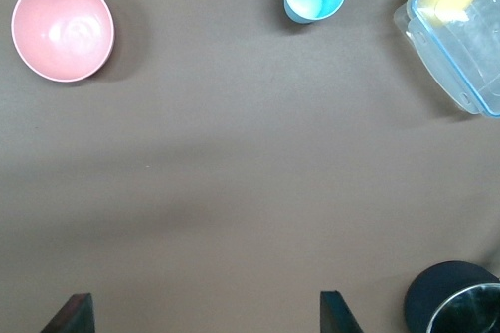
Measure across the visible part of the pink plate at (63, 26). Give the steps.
Physical size ≈ 13.1 cm
Edges: (12, 28), (113, 28)
Apparent size = 113 - 12 = 101 px
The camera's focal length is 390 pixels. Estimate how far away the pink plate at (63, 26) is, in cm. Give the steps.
Depth = focal length · physical size / apparent size = 390 · 13.1 / 101 = 50.6 cm
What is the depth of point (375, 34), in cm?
55.7
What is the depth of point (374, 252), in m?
0.606
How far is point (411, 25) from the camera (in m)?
0.514
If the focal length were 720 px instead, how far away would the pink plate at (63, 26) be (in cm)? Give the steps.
Depth = focal length · physical size / apparent size = 720 · 13.1 / 101 = 93.4 cm
